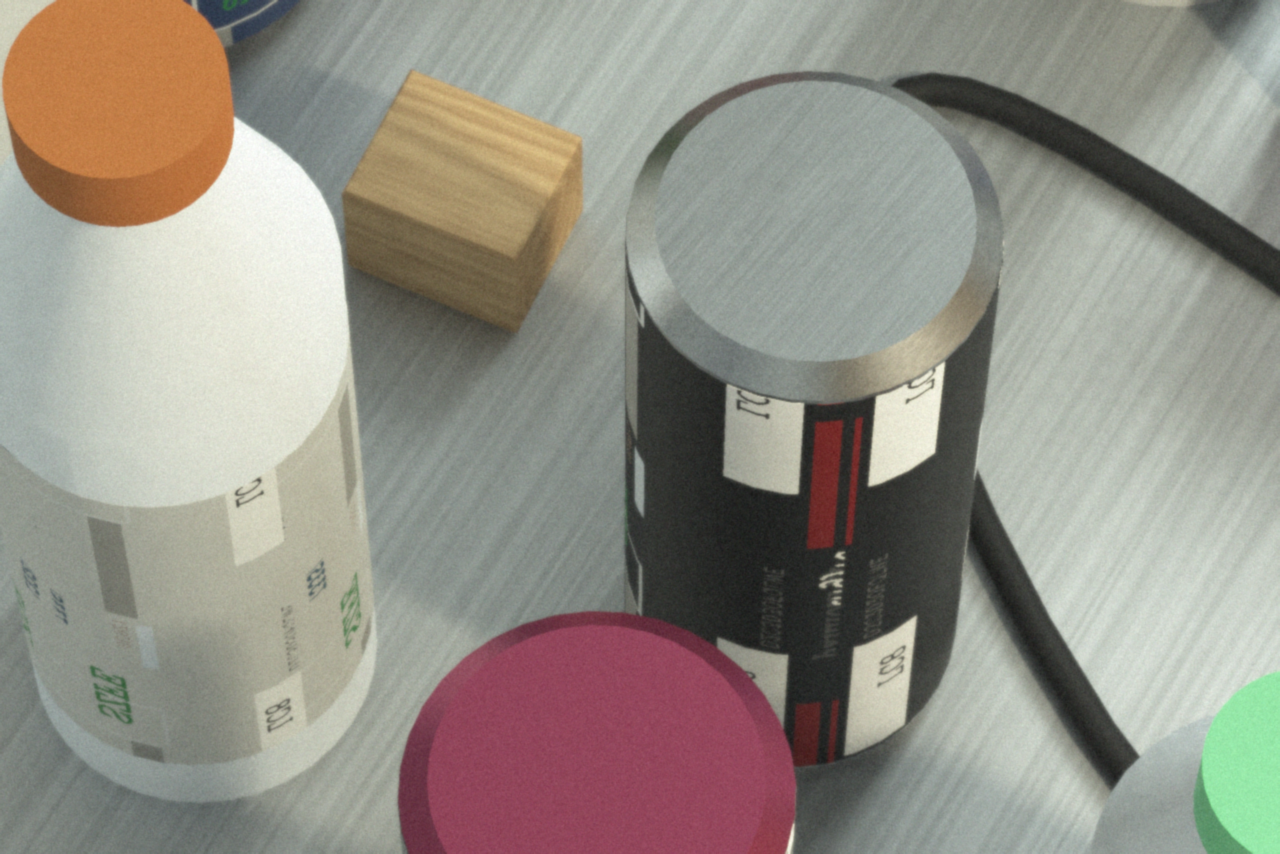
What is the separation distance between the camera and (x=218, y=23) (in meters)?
0.922

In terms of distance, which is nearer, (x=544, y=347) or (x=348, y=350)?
(x=348, y=350)

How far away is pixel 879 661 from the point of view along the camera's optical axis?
843mm

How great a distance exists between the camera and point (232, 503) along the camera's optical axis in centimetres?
78.4

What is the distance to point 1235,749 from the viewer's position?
2.417 ft

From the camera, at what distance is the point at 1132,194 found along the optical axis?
92.4 cm

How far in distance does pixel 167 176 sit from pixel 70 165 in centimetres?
1.3

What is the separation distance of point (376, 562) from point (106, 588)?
93 mm

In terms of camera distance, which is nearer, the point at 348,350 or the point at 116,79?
the point at 116,79

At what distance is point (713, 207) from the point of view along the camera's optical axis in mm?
769

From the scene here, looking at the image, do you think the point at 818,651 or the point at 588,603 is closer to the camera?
the point at 818,651

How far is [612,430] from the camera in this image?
2.963ft

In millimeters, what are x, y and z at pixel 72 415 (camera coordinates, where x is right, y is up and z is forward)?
(-78, 2, 761)

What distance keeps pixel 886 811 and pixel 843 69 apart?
137 mm

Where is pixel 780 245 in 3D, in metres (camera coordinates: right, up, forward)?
(0.020, 0.025, 0.766)

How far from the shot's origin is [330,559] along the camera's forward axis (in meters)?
0.824

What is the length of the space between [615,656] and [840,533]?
0.229ft
